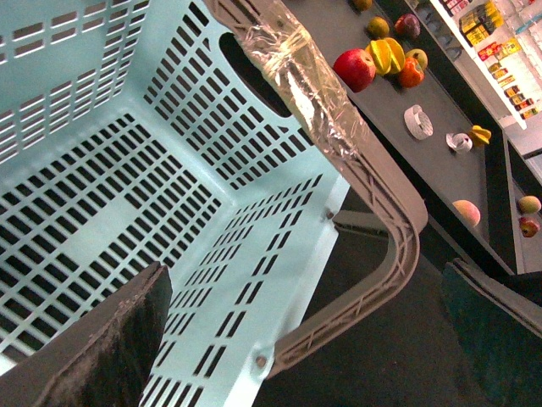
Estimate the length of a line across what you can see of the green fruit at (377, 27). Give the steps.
Real size ≈ 6.4 cm
Edges: (367, 27), (389, 27)
Size in pixels = 389 − 367 = 22 px
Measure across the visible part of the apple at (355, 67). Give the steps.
Real size ≈ 9.4 cm
Edges: (342, 54), (370, 82)
Size in pixels = √((370 − 342)² + (82 − 54)²) = 40 px
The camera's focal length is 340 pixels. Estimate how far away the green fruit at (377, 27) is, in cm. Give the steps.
Depth = focal length × real size / size in pixels = 340 × 6.4 / 22 = 98.9 cm
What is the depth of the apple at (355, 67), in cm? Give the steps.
Depth = focal length × real size / size in pixels = 340 × 9.4 / 40 = 79.9 cm
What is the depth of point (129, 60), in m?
0.382
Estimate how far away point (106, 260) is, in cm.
35.7
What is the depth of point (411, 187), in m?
0.174
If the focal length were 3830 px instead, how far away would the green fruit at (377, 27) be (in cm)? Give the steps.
Depth = focal length × real size / size in pixels = 3830 × 6.4 / 22 = 1114.2 cm
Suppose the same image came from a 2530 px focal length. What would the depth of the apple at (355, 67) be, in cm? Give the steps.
Depth = focal length × real size / size in pixels = 2530 × 9.4 / 40 = 594.5 cm
